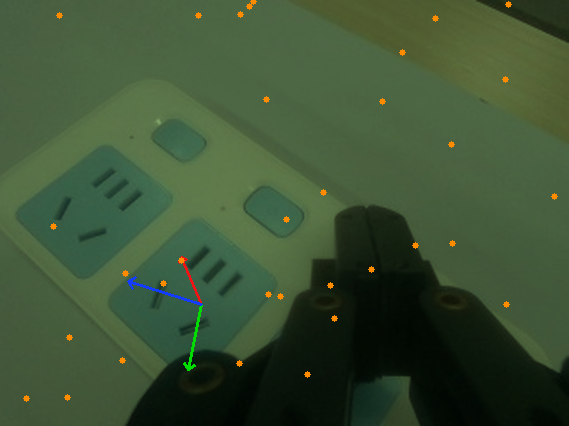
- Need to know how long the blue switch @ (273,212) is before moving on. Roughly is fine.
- 2 cm.
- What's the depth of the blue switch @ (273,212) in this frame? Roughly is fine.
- 12 cm.
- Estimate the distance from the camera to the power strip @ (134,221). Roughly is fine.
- 12 cm.
